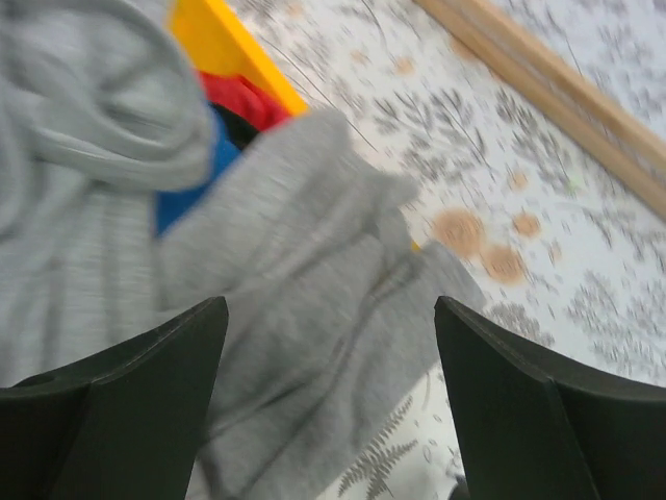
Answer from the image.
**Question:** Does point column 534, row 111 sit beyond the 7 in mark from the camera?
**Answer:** Yes.

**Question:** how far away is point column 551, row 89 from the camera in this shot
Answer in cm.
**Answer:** 32.5

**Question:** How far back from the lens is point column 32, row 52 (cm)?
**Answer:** 12.8

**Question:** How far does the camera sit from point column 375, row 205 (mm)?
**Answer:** 228

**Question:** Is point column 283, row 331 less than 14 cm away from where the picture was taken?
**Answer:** No.

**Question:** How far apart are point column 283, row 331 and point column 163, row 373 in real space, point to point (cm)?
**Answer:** 10.4

